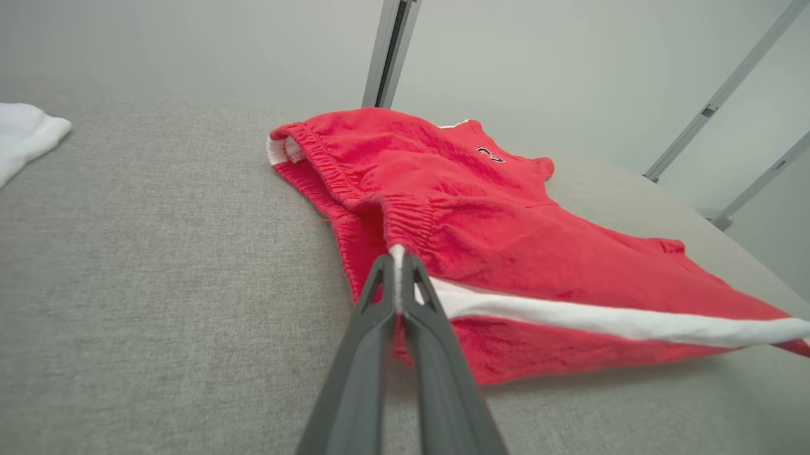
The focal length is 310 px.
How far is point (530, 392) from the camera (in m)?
0.16
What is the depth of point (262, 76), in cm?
58.9
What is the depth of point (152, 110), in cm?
25.1
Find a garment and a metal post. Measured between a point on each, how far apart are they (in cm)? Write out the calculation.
Garment: pixel (572, 297), depth ≈ 14.9 cm
Metal post: pixel (389, 43), depth ≈ 61.3 cm
Difference in the image plane ≈ 43.9 cm
Depth difference = 61.3 - 14.9 = 46.4 cm
Total distance = √(difference in the image plane² + depth difference²) = √(43.9² + 46.4²) = 63.9 cm
